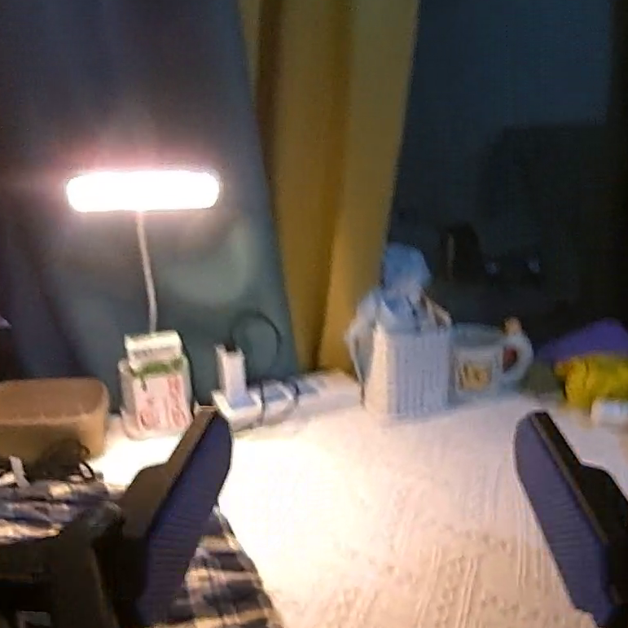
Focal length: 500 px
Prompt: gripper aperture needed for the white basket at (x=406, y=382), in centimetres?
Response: Around 10.5 cm across.

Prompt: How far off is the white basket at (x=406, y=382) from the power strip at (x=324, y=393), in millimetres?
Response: roughly 112 mm

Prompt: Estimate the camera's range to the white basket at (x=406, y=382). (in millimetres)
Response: The depth is 603 mm.

